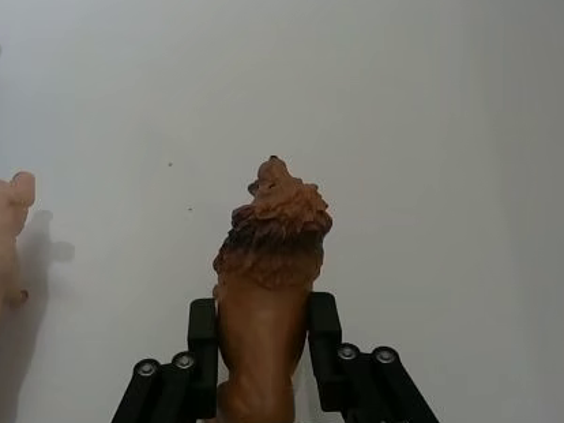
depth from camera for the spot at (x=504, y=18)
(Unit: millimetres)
Around 349mm.
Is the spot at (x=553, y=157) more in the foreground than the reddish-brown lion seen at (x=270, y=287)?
No.
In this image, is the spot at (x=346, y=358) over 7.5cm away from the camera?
Yes.
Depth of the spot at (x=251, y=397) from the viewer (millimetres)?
Around 151mm.
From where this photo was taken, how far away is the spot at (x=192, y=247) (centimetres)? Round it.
Around 23cm.
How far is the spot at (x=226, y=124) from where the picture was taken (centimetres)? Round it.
Around 26cm.
